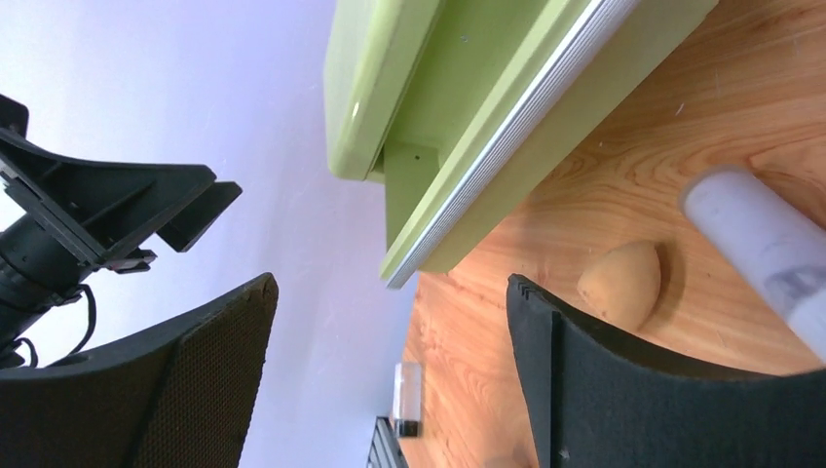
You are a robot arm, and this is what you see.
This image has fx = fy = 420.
forward gap from the gripper tips along the gripper's pointing direction to the white tube at 769,241: 1.8 cm
the white tube at 769,241 left or right of hand: right
